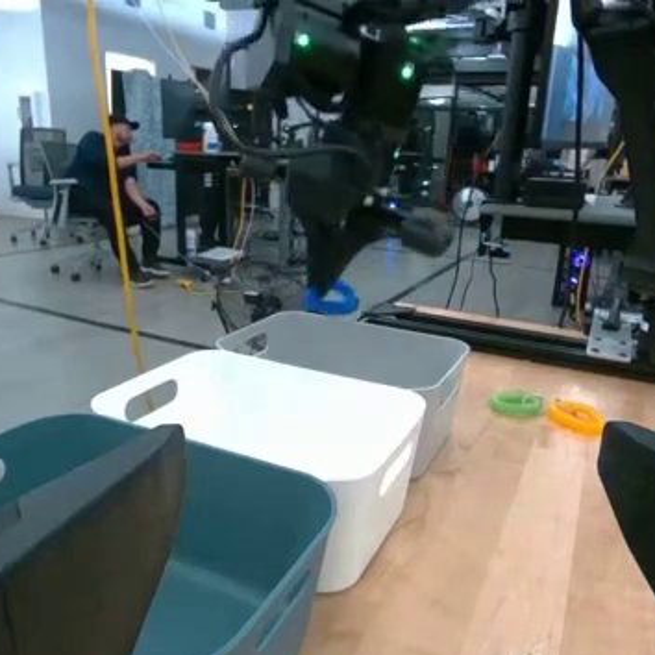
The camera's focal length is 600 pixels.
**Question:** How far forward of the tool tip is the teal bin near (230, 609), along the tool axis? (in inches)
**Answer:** 6.1

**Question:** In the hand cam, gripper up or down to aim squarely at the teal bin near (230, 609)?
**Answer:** down

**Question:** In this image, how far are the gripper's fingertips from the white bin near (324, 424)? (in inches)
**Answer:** 13.6

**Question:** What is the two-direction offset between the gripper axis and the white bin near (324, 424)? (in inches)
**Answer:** left 0.7 and down 6.3

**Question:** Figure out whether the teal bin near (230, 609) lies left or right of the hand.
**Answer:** left

